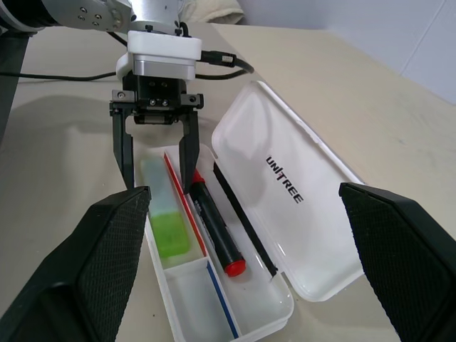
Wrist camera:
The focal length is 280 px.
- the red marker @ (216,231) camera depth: 0.24 meters
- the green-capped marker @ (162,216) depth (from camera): 0.25 meters
